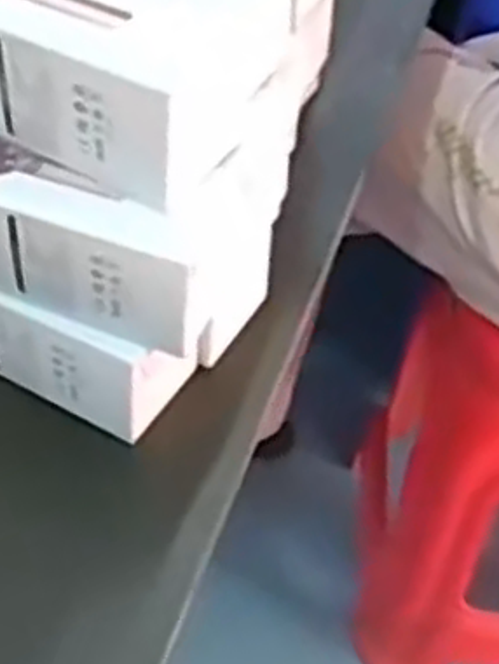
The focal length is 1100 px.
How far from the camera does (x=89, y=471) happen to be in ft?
1.711

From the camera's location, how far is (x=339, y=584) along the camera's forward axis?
130.0 centimetres

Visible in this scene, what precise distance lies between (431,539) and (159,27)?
0.796 metres

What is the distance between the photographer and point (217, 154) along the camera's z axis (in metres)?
0.470

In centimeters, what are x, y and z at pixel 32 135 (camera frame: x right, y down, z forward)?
(-9.2, -8.3, 46.7)

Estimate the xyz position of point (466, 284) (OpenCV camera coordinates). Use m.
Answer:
(0.183, -0.038, 0.972)

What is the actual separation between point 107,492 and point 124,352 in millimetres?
75

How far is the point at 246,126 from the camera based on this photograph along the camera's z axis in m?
0.491

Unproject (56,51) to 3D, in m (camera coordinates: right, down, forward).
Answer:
(-0.074, -0.107, 0.426)

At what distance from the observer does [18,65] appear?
443 millimetres

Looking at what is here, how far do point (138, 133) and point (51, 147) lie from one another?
2.13 inches

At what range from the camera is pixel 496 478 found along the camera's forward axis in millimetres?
1044

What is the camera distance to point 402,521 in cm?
116.9

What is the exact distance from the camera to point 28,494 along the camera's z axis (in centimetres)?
51.1

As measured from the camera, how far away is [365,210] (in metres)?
1.005
